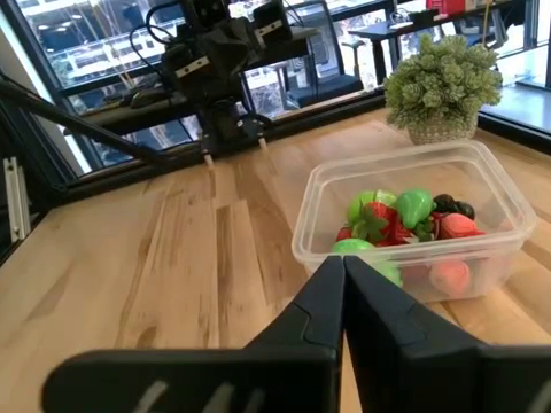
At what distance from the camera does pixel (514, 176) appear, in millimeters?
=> Looks like 392 millimeters.
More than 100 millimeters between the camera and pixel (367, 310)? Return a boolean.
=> false
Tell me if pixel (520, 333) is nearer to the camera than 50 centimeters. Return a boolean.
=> true
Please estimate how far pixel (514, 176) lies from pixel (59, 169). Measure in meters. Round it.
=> My estimate is 0.75 meters.
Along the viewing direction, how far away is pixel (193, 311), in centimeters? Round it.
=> Looks like 34 centimeters.
